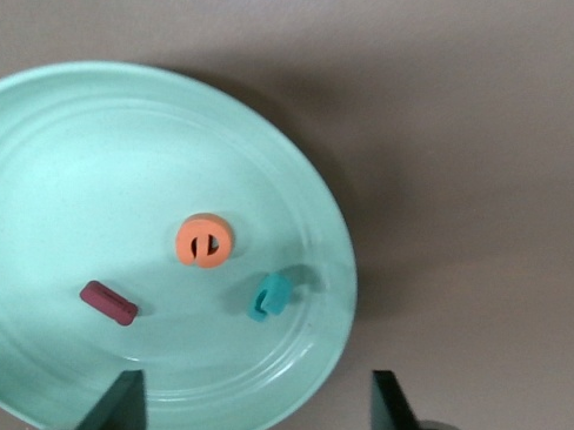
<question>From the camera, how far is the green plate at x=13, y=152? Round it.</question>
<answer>19 cm.</answer>
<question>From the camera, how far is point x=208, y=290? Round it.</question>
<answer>22 cm.</answer>
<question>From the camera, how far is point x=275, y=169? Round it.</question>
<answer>19 cm.</answer>
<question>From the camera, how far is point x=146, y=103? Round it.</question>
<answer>18 cm.</answer>
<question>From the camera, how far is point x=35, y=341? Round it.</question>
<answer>23 cm.</answer>
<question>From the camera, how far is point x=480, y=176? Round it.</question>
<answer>21 cm.</answer>
